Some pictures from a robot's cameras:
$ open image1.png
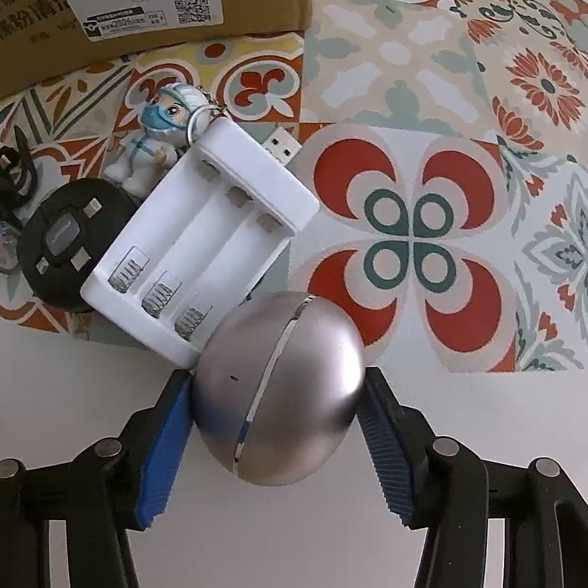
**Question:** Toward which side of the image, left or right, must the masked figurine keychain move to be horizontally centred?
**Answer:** right

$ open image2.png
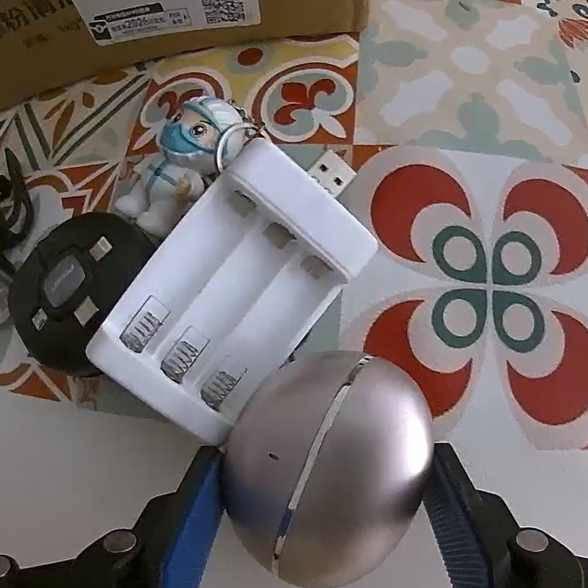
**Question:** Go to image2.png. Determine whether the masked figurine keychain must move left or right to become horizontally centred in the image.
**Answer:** right

